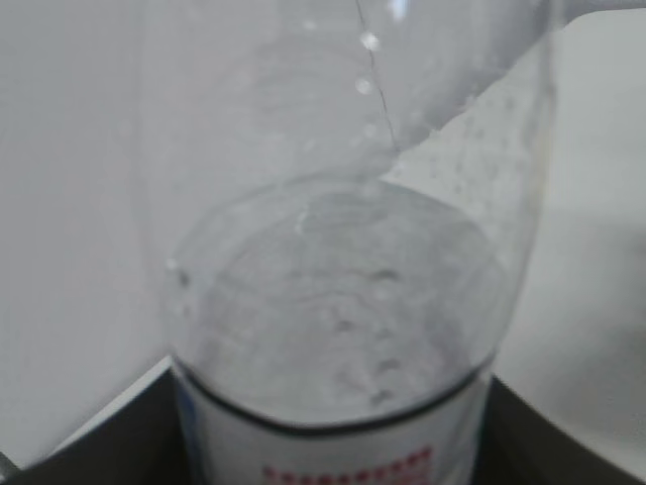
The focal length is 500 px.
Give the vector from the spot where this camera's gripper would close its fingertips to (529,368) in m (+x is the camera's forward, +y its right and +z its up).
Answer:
(0.130, 0.101, -0.039)

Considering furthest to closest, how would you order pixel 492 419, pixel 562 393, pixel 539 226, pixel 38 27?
1. pixel 539 226
2. pixel 38 27
3. pixel 562 393
4. pixel 492 419

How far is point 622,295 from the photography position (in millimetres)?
274

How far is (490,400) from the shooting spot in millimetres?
88

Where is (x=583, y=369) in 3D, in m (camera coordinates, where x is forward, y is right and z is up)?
(0.242, 0.126, -0.069)

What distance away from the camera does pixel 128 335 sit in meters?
0.359

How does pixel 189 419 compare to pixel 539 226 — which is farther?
pixel 539 226

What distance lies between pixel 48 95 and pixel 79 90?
17mm

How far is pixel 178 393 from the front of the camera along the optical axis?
89mm

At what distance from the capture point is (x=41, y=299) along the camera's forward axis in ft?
1.022

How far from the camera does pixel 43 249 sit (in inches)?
12.03

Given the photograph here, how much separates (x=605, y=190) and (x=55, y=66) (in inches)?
14.45

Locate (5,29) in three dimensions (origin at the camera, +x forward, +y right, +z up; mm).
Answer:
(268, -170, 105)

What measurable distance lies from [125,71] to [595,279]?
0.309 meters

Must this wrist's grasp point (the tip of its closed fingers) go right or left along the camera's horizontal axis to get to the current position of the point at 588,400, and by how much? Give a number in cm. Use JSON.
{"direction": "right", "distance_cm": 11.9}

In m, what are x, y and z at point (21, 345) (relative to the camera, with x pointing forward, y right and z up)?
(0.311, -0.187, -0.073)

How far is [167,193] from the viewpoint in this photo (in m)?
0.342

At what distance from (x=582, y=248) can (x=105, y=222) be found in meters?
0.305

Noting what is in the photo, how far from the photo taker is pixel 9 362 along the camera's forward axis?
30.9cm

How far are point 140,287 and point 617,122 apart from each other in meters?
0.410

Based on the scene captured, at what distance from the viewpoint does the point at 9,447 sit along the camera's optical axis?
12.23 inches

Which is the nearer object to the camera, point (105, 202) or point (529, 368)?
point (529, 368)

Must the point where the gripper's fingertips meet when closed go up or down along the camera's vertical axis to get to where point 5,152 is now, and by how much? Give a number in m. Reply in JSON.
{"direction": "up", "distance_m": 0.074}

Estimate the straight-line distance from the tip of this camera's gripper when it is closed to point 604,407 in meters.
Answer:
0.167

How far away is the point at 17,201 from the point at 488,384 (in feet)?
0.949

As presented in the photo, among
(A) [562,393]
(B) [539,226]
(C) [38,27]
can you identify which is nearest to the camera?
(A) [562,393]

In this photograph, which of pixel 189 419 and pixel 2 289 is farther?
pixel 2 289
